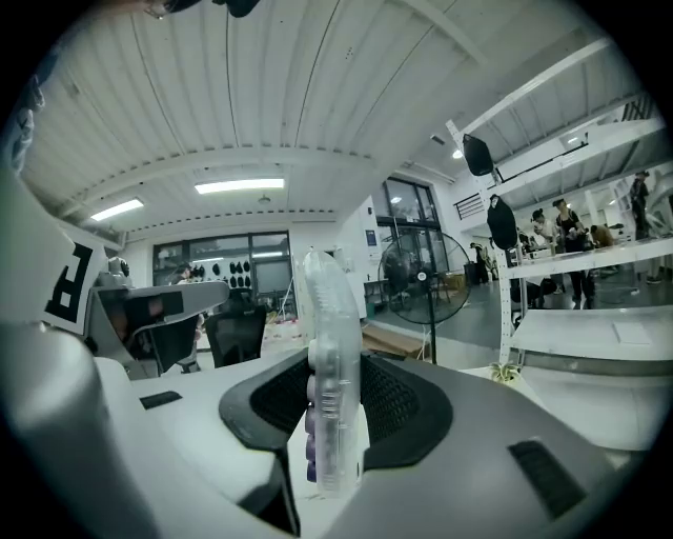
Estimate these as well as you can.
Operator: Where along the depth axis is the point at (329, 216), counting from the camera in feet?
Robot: approx. 12.5 feet
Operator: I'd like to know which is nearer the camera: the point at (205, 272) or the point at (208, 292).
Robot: the point at (208, 292)
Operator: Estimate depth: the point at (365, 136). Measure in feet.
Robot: approx. 5.5 feet
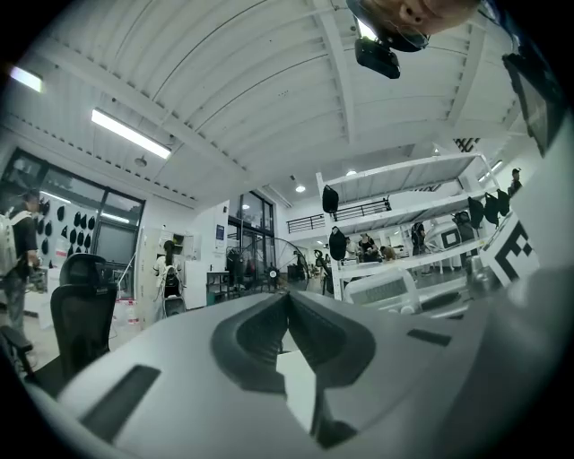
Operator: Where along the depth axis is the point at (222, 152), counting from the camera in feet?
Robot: approx. 6.2 feet
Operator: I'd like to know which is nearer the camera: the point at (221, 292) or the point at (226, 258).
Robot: the point at (221, 292)
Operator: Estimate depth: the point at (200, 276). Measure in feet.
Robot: approx. 8.5 feet
